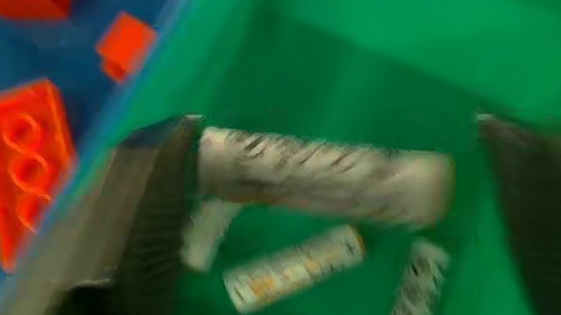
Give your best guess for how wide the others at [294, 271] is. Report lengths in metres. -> It measures about 0.014 m.
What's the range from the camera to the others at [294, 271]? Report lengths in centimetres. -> Roughly 18.0 cm.
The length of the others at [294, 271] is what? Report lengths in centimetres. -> I make the others at [294, 271] about 5.0 cm.
